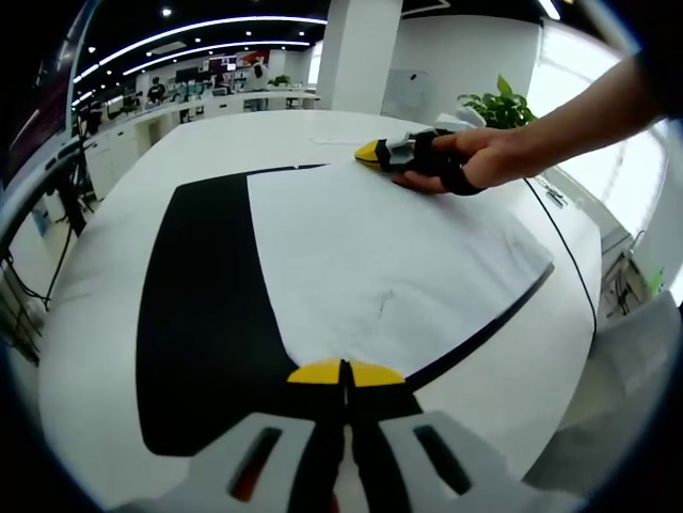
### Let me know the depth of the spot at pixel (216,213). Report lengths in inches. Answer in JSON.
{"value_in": 8.3}

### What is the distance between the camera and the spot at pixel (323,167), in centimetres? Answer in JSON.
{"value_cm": 31.8}

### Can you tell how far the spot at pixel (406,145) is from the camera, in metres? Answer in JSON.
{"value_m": 0.259}

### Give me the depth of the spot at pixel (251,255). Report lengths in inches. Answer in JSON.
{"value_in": 6.9}

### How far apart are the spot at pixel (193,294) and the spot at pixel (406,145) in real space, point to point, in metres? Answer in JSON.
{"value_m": 0.284}

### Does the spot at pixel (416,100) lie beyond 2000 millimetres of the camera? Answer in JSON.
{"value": true}

